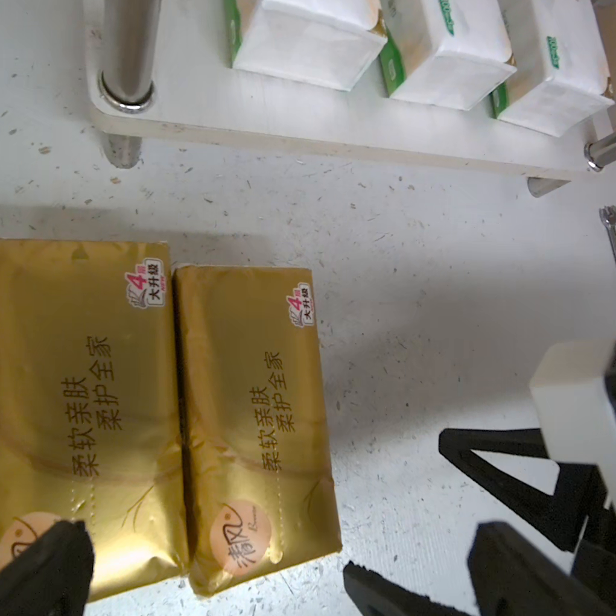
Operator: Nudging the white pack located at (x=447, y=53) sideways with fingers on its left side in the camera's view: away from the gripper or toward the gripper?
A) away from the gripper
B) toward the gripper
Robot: A) away from the gripper
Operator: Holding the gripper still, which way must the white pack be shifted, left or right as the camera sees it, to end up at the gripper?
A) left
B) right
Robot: A) left
